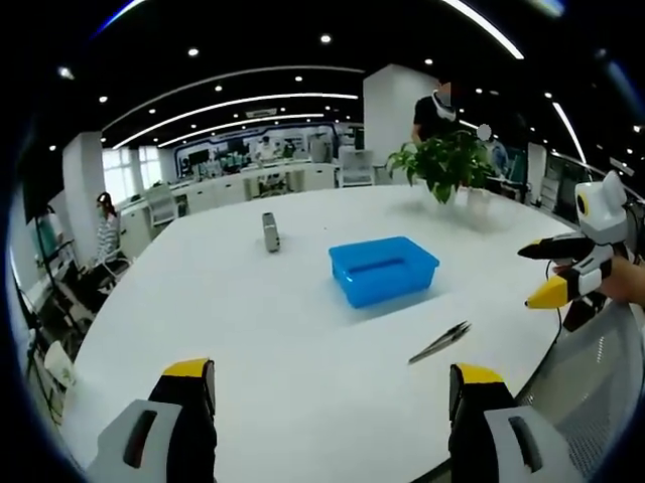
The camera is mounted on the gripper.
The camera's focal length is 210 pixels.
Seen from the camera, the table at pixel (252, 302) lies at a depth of 341mm.
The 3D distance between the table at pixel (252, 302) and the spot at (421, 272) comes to 290mm.
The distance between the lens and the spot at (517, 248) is 496mm.
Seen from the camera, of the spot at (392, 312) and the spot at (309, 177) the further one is the spot at (309, 177).
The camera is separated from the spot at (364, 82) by 2873mm.
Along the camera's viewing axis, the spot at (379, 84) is 2577mm out.
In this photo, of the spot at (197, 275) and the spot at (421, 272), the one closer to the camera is the spot at (421, 272).
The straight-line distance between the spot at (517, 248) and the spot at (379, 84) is 3619mm.
